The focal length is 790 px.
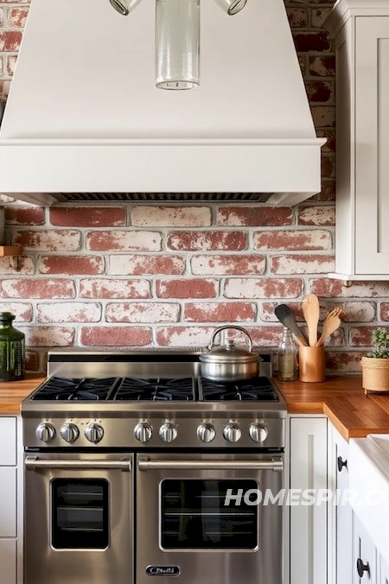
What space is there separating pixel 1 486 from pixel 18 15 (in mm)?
1886

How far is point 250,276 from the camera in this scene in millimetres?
3282

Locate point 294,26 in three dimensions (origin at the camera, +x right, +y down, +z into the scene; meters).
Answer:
(0.41, -1.09, 3.25)

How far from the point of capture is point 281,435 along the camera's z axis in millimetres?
2677

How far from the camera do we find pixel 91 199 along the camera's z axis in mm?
3235

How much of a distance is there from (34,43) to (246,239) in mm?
1134

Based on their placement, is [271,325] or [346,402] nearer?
[346,402]

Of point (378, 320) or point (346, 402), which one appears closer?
point (346, 402)

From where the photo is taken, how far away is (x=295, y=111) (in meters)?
2.77

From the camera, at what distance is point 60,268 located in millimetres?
3273

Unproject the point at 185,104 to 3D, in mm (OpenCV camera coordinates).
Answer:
(-32, -657, 2779)

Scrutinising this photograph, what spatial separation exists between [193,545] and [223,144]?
1363mm

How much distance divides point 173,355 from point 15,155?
3.37 ft

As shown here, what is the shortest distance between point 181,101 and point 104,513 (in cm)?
145

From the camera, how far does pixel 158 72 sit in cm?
124

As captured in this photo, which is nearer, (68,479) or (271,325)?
(68,479)

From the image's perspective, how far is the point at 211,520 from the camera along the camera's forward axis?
8.74 feet

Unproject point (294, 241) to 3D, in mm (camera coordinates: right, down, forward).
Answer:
(414, -209, 3288)

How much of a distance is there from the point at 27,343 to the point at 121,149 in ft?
3.38

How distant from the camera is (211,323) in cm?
328

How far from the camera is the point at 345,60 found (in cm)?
297
